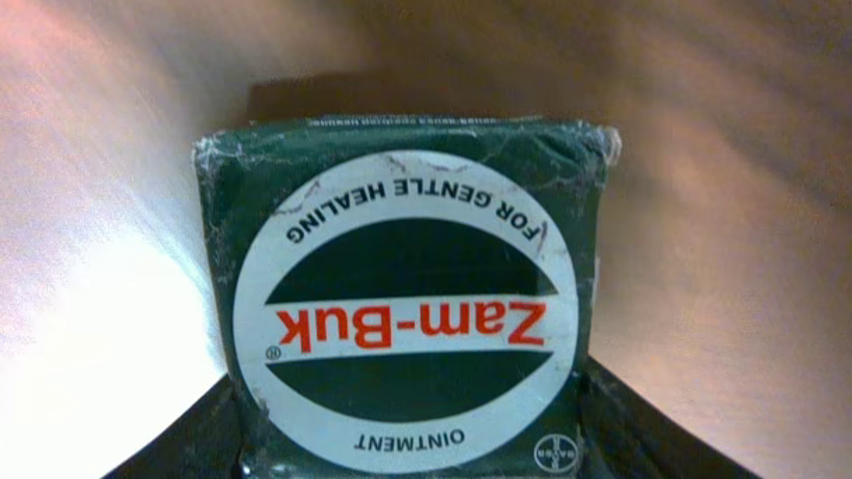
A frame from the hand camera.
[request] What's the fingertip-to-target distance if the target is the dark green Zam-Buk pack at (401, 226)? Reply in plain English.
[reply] Around 1.7 in to the dark green Zam-Buk pack.
